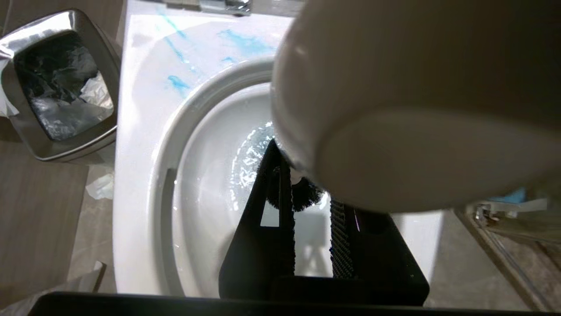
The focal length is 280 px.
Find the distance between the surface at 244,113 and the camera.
421 millimetres.
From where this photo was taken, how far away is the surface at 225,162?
441 millimetres.
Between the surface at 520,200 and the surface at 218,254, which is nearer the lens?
The surface at 218,254.
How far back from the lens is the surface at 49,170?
614 millimetres.
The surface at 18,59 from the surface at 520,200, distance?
941 millimetres.
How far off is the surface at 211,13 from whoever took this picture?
331 millimetres.
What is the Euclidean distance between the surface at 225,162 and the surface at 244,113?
81 millimetres.
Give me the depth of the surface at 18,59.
452 millimetres.
